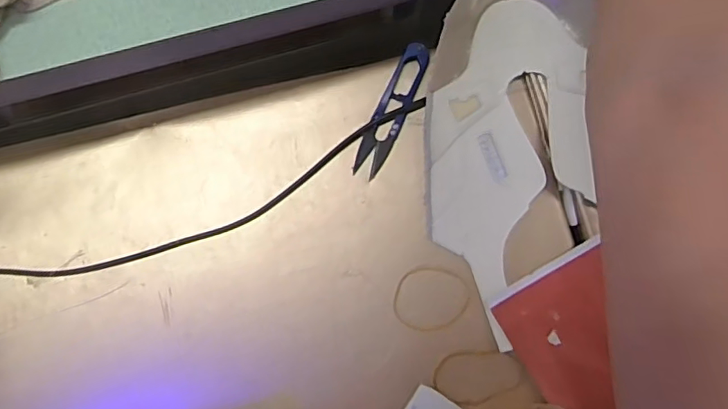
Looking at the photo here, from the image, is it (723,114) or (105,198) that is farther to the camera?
(105,198)

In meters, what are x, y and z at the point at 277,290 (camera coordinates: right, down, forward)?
(-0.061, 0.060, 0.372)

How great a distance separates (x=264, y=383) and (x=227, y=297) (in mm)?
65

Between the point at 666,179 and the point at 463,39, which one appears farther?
the point at 463,39

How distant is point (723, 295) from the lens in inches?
8.23

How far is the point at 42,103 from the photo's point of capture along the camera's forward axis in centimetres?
102.1

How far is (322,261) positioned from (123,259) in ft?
0.462

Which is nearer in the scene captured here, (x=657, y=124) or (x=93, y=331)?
(x=657, y=124)

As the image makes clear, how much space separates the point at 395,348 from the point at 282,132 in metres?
0.173

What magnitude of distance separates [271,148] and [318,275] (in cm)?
9.7

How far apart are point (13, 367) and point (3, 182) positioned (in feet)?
0.426

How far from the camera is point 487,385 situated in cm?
39.7

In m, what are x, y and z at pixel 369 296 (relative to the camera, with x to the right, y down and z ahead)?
(0.004, 0.065, 0.375)

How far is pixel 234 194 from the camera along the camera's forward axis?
1.248 ft

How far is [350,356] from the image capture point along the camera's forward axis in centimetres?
37.2

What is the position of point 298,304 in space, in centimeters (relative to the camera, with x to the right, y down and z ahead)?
(-4.6, 7.0, 37.3)

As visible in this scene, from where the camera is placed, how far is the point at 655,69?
237 millimetres

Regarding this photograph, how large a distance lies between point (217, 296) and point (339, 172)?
0.402ft

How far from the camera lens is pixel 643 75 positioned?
0.241 m

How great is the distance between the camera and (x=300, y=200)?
38.1 cm

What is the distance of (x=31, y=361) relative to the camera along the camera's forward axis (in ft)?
1.190
